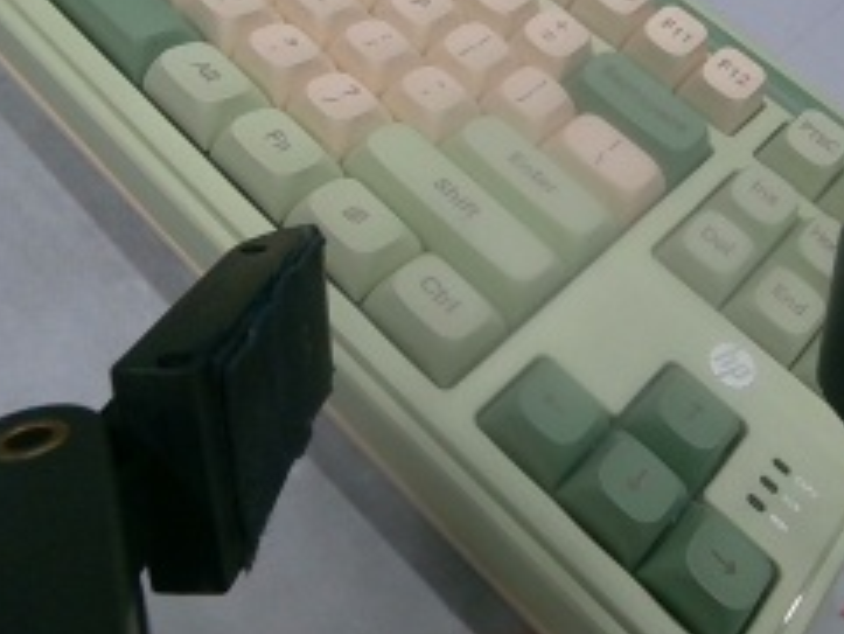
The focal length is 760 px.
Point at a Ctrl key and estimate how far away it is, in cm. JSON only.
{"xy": [429, 309], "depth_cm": 14.0}
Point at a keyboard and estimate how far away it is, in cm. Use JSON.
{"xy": [341, 50], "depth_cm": 17.5}
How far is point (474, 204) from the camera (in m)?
0.156
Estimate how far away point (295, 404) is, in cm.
8.6
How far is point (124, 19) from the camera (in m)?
0.162
